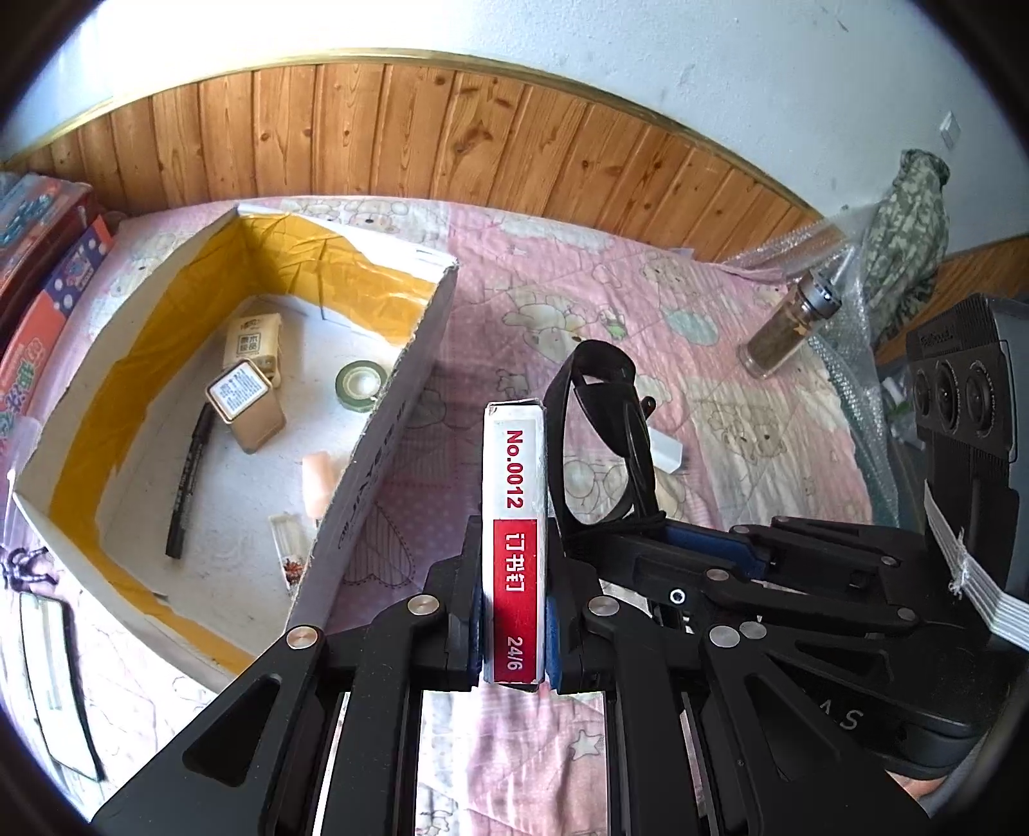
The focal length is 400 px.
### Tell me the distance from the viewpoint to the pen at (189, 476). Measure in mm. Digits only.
236

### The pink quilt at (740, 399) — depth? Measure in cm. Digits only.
47.5

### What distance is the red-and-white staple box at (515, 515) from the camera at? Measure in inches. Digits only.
3.4

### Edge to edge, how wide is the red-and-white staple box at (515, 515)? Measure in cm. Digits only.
1.4

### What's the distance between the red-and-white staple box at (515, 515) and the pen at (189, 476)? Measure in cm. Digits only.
29.5

